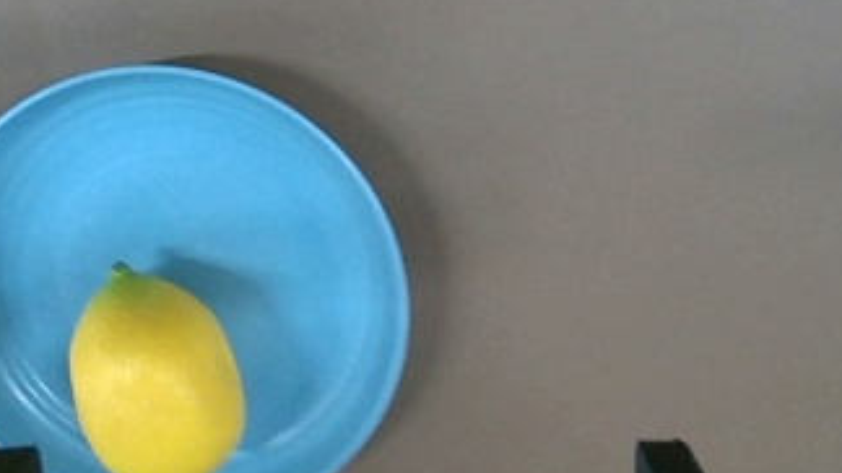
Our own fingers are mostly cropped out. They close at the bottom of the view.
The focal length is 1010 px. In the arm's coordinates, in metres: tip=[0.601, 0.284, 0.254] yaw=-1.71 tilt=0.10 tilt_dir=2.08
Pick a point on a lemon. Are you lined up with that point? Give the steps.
Lemon: pixel (152, 359)
Going straight down, the gripper lands at: (423, 131)
Error right in the image ≈ -0.099 m
Error up in the image ≈ -0.076 m
Image right, in the arm's axes = (cos(yaw), sin(yaw)) = (cos(-1.71), sin(-1.71)) = (-0.139, -0.990)
Image up, in the arm's axes = (-sin(yaw), cos(yaw)) = (0.990, -0.139)
Move = error right × image right + error up × image up = -0.099 × (-0.139, -0.990) + (-0.076) × (0.990, -0.139) = (-0.061, 0.109) m
Target = tip + move = (0.601, 0.284) + (-0.061, 0.109) = (0.540, 0.393) m
Length of the move = √((-0.061)² + 0.109²) = 0.125 m
Lined up (within 0.02 m)? 0.125 ≥ 0.02, so no
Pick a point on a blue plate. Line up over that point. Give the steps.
Blue plate: pixel (175, 172)
Going straight down, the gripper lands at: (423, 131)
Error right in the image ≈ -0.103 m
Error up in the image ≈ -0.016 m
Image right, in the arm's axes = (cos(yaw), sin(yaw)) = (cos(-1.71), sin(-1.71)) = (-0.139, -0.990)
Image up, in the arm's axes = (-sin(yaw), cos(yaw)) = (0.990, -0.139)
Move = error right × image right + error up × image up = -0.103 × (-0.139, -0.990) + (-0.016) × (0.990, -0.139) = (-0.002, 0.104) m
Target = tip + move = (0.601, 0.284) + (-0.002, 0.104) = (0.599, 0.388) m
Length of the move = √((-0.002)² + 0.104²) = 0.104 m
Lined up before the move (within 0.02 m)? 0.104 ≥ 0.02, so no
